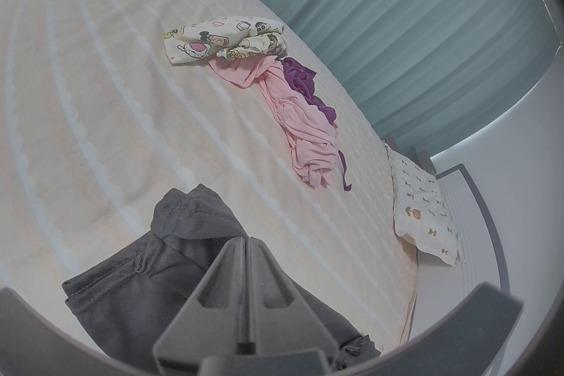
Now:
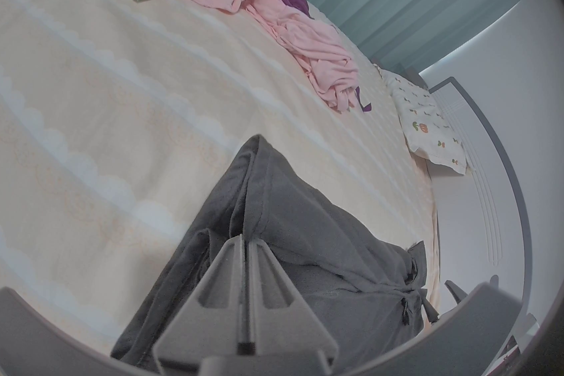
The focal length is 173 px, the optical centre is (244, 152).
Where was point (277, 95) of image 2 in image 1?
[250, 164]
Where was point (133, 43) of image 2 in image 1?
[157, 102]
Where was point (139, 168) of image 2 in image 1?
[132, 186]
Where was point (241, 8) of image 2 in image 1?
[254, 83]
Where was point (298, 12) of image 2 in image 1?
[298, 96]
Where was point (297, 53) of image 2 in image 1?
[287, 130]
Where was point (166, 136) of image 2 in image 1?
[155, 173]
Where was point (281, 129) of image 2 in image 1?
[240, 191]
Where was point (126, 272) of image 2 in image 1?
[100, 240]
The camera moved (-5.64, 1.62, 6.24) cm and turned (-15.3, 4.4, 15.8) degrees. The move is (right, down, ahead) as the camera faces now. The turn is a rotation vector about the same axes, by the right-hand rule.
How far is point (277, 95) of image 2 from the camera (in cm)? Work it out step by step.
Same point in image 1: (250, 164)
Lens distortion: small
Corrected for the turn = (250, 164) rotated by (15.3, -4.4, -15.8) degrees = (233, 118)
Disparity in x = 233 - 277 = -44 px
Pixels from centre = 233 - 244 = -11 px
Depth = (focal length × move right - pixels from centre × move ahead) / disparity = (173 × (-5.64) - (-11) × 6.24) / (-44) = (-975.72 - (-68.64)) / (-44) = -907.08 / (-44) = 20.6 cm
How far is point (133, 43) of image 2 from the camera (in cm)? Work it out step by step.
Same point in image 1: (157, 102)
Lens distortion: too large to triangulate
Depth by eye ≈ 12.9 cm
